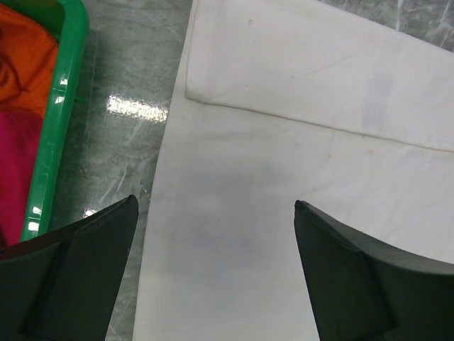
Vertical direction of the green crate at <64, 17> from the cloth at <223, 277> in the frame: up
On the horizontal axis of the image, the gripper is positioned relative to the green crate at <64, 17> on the right.
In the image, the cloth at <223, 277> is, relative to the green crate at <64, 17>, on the right.
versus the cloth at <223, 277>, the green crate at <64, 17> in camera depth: closer
